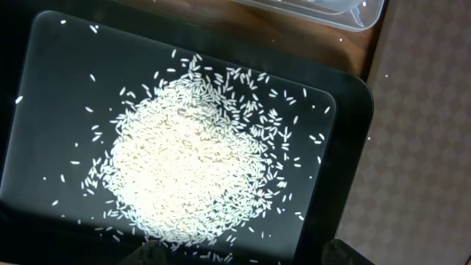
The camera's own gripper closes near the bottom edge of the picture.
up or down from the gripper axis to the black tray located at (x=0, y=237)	down
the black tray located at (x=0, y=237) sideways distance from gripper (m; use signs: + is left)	0.178
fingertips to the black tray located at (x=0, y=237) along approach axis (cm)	9.1
